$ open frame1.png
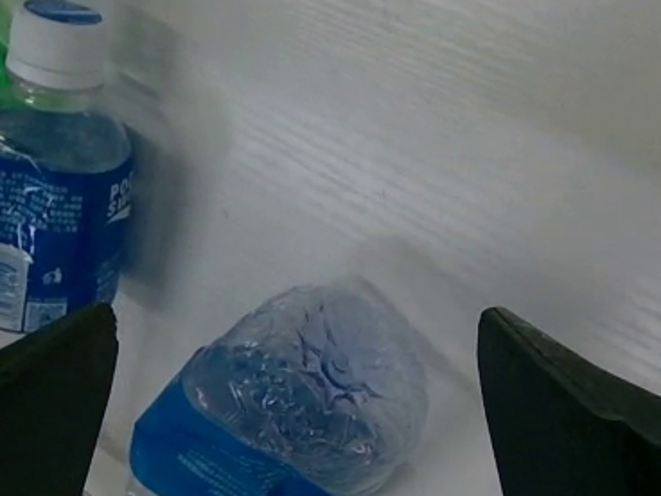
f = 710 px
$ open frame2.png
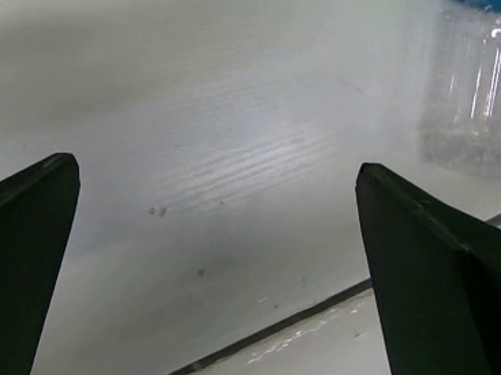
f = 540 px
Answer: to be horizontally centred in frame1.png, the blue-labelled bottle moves right.
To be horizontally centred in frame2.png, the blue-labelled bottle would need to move left.
